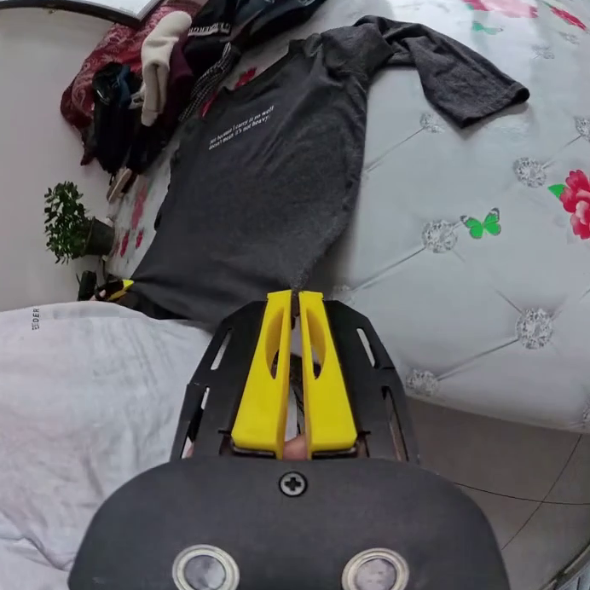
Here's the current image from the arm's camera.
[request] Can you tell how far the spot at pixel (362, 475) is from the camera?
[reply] 4.5 cm
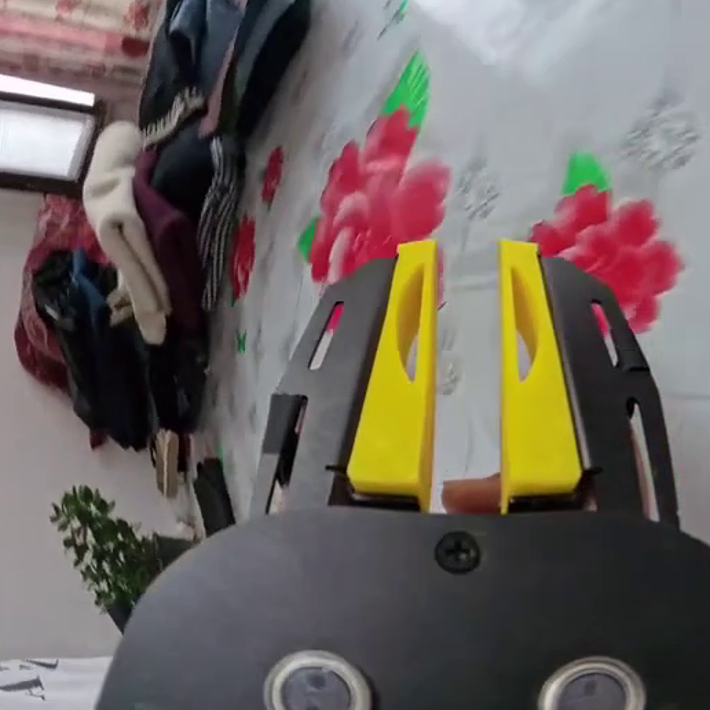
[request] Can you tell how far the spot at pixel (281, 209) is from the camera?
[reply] 46.0 cm
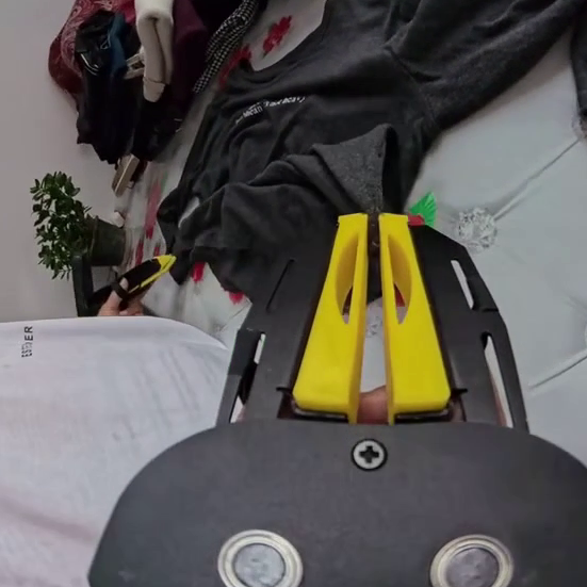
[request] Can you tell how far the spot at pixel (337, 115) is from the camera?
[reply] 26.5 cm
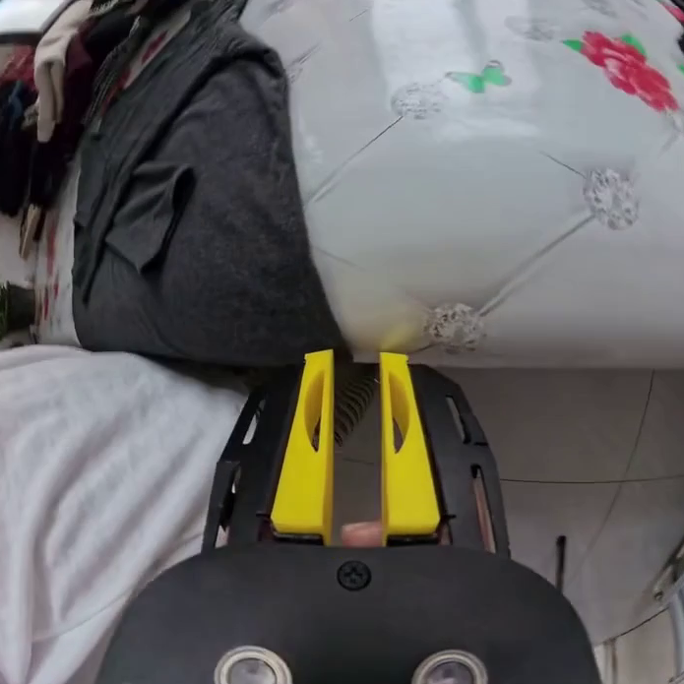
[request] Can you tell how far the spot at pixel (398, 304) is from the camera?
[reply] 14.9 cm
